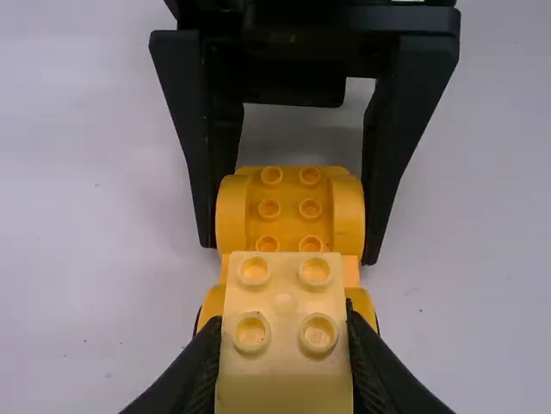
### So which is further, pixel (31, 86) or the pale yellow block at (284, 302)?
Pixel (31, 86).

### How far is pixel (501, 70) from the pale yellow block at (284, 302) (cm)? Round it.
Around 21 centimeters.

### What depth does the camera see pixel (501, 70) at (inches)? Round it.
Around 8 inches.

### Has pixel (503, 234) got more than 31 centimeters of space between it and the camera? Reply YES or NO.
NO.

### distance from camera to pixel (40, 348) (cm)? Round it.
Around 13 centimeters.

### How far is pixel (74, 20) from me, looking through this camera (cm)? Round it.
Around 24 centimeters.

